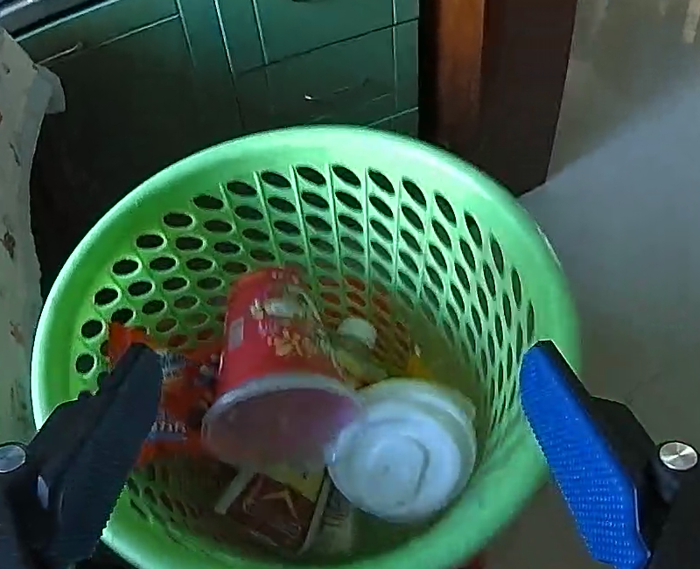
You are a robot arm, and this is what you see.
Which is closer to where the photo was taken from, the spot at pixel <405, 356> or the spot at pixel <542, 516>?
The spot at pixel <405, 356>.
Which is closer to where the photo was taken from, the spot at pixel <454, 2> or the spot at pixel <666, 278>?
The spot at pixel <454, 2>.
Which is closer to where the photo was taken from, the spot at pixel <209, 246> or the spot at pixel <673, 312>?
The spot at pixel <209, 246>.
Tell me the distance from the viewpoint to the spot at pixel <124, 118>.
80.8 centimeters.
